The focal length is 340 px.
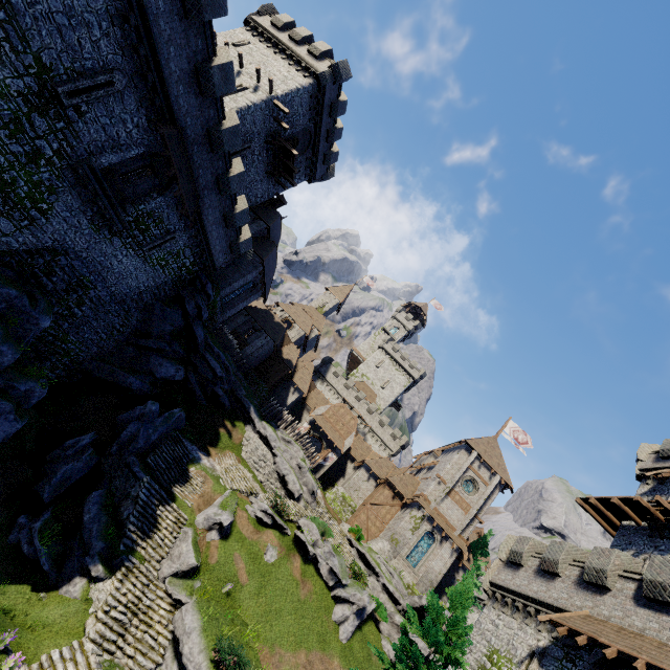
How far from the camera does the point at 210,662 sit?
48.1 feet

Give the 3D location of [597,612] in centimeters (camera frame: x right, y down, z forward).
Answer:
(1157, 1226, 1478)

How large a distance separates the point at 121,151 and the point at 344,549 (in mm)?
35110

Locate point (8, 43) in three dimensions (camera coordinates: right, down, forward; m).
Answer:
(-11.10, -9.93, 11.41)

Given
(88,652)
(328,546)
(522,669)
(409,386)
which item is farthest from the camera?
(409,386)

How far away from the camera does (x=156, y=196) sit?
63.8ft

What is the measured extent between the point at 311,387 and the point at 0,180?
39429 millimetres

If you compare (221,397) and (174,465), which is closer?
(174,465)

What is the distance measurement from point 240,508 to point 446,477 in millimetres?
23186

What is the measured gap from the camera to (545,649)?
51.6 feet

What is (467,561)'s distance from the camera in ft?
119

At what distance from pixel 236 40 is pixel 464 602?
4380cm

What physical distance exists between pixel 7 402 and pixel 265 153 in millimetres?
25868

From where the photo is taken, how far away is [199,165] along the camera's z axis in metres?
19.4

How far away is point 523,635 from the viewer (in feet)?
56.4

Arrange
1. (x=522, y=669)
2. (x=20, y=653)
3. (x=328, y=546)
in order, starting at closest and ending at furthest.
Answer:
(x=20, y=653)
(x=522, y=669)
(x=328, y=546)

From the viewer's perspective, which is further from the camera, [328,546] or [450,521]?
[450,521]

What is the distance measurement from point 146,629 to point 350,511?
2685 cm

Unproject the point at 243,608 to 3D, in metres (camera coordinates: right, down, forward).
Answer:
(-5.45, 16.28, 19.92)

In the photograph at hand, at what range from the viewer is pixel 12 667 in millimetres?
11492

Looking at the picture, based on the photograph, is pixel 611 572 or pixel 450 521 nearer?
pixel 611 572

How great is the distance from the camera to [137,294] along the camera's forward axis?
23.8 m

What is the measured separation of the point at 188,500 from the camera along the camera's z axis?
22.5 metres
